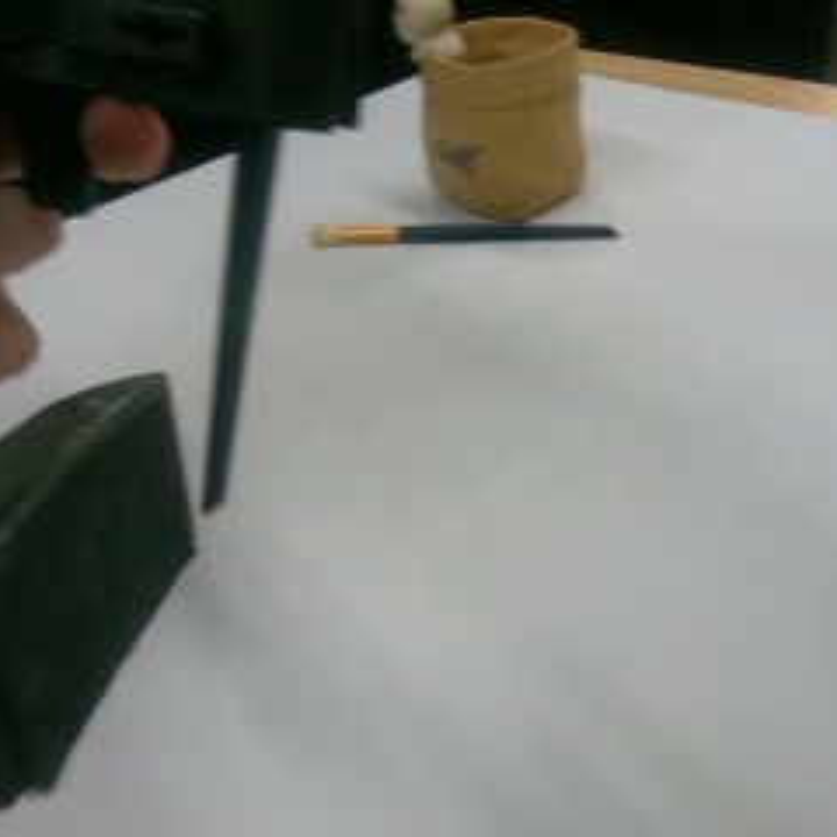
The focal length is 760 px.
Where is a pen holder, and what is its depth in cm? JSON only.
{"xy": [500, 106], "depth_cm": 34.0}
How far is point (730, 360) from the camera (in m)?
0.275
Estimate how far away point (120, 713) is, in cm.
20.0
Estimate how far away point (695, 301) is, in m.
0.306
